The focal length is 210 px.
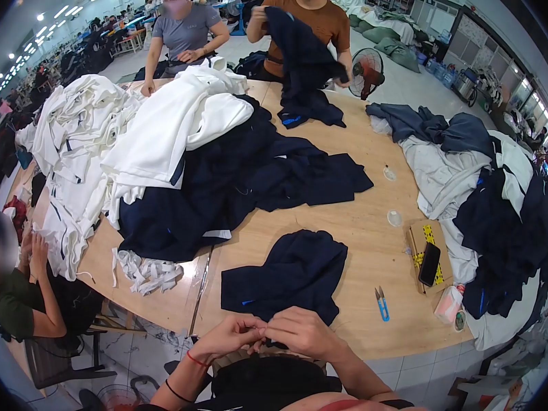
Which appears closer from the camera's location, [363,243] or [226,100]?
[226,100]

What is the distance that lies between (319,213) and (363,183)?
0.215 meters

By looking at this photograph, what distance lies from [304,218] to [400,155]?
59.5cm

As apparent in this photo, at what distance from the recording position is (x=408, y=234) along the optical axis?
65.8cm

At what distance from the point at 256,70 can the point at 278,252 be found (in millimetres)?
1780

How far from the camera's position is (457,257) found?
565 millimetres

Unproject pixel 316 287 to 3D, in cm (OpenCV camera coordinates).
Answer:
(11.5, 22.2, 53.6)

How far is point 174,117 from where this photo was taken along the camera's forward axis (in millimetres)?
486

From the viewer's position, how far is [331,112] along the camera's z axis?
2.851 ft

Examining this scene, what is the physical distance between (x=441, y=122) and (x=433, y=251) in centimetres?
63.7

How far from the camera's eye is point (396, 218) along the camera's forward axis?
696 millimetres

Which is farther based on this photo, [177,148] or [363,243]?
[363,243]

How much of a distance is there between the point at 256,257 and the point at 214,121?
0.401m

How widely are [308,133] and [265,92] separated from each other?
0.367 m

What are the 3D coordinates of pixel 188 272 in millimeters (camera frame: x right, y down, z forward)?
(-256, 202, 575)

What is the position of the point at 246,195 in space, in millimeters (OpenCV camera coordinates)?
(-82, -29, 635)

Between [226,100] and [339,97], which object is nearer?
[226,100]

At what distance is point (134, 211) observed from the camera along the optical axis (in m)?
0.505

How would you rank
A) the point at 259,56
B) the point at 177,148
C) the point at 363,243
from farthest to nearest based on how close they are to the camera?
the point at 259,56 → the point at 363,243 → the point at 177,148

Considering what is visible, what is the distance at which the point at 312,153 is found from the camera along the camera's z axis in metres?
0.717

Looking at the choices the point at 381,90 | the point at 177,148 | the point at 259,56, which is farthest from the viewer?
the point at 381,90

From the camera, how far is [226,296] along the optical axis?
1.779ft

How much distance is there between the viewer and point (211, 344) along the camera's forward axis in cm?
31.7
